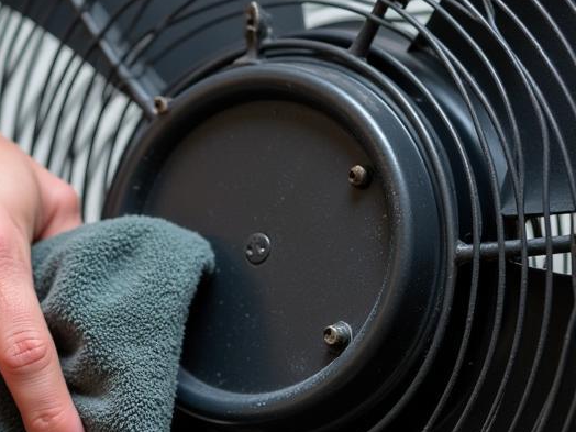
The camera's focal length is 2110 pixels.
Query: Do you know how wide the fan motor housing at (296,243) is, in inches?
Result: 5.9 inches
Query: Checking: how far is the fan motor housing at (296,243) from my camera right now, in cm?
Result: 86.2 centimeters
